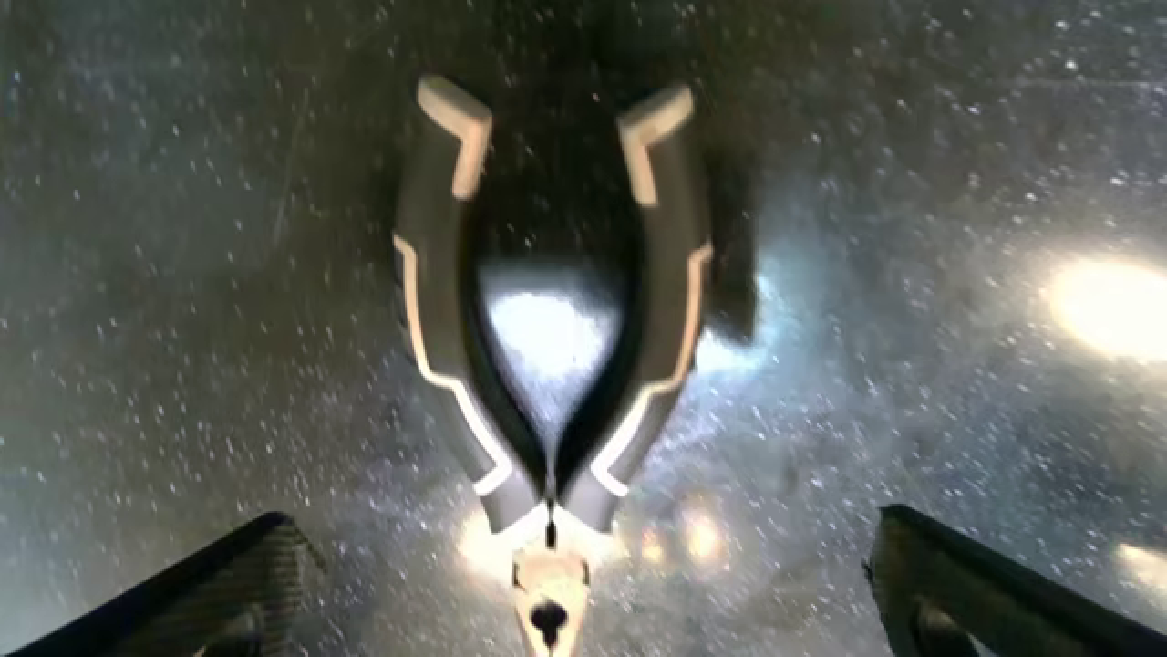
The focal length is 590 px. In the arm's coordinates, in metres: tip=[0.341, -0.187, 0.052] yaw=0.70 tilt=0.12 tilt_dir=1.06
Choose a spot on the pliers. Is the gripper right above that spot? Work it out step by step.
Pliers: at (549, 500)
Where the gripper would land: (564, 431)
Gap right in the image ≈ -0.003 m
Gap up in the image ≈ -0.018 m
Image right, in the arm's axes = (cos(yaw), sin(yaw)) = (cos(0.70), sin(0.70)) = (0.765, 0.644)
Image up, in the arm's axes = (-sin(yaw), cos(yaw)) = (-0.644, 0.765)
Move = gap right · image right + gap up · image up = -0.003 · (0.765, 0.644) + (-0.018) · (-0.644, 0.765) = (0.009, -0.016) m
New position = tip + move = (0.341, -0.187) + (0.009, -0.016) = (0.350, -0.203) m
Distance to move = √(0.009² + (-0.016)²) = 0.018 m
Lined up (within 0.02 m)? 0.018 < 0.02, so yes
